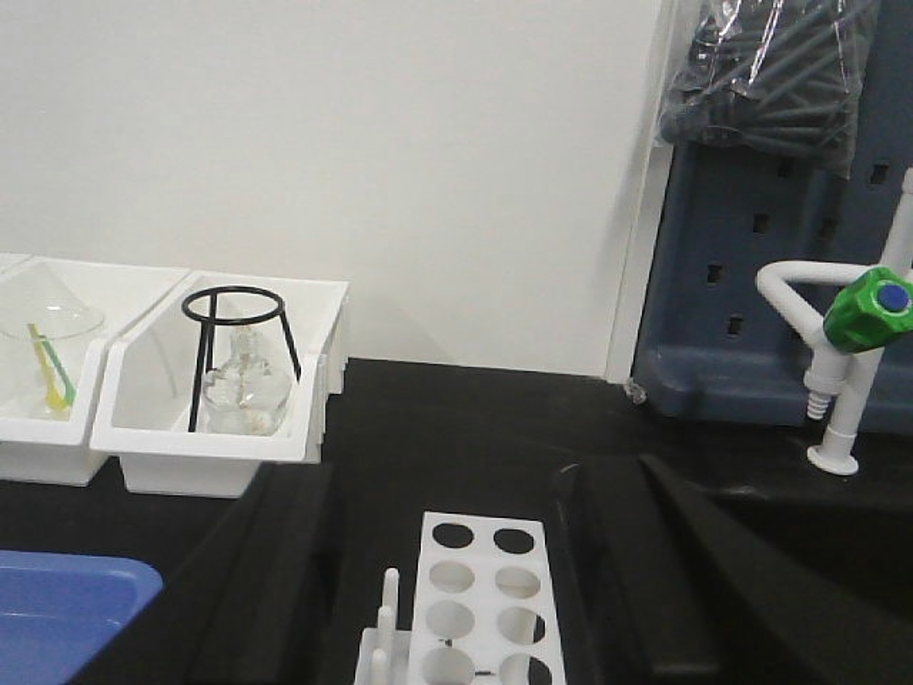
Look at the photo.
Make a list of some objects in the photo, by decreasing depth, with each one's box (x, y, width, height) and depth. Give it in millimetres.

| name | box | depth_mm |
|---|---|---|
| dark blue plastic panel | [633, 0, 280, 434] | 759 |
| clear plastic bag | [659, 0, 221, 178] | 602 |
| clear glass bottle | [201, 325, 90, 110] | 601 |
| white plastic tray | [91, 271, 257, 226] | 574 |
| black ring stand | [181, 285, 120, 147] | 564 |
| white plastic tray | [0, 257, 188, 228] | 537 |
| blue tray | [0, 551, 163, 134] | 434 |
| green clamp knob | [823, 267, 90, 87] | 408 |
| white tube rack | [354, 512, 212, 173] | 351 |

